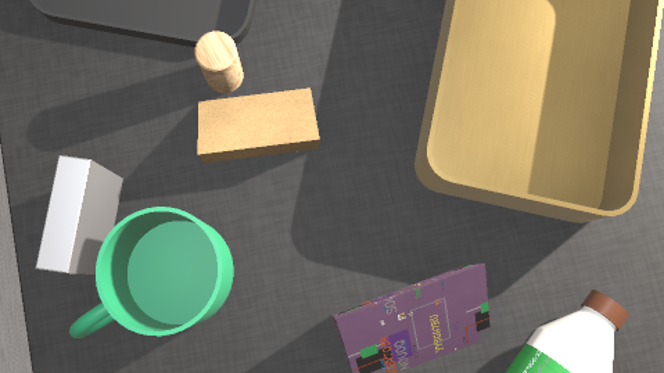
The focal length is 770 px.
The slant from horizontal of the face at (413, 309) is 53°.
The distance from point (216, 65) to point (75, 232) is 150 millimeters.
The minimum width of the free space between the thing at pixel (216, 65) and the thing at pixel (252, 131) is 4 millimeters.
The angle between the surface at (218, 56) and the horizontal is 0°.
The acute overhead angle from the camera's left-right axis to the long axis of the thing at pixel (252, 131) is 8°.
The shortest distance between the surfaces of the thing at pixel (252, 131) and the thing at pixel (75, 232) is 65 millimeters.
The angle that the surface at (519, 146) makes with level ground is 0°.
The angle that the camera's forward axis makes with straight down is 7°.
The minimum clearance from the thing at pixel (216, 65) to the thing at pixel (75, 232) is 99 millimeters.
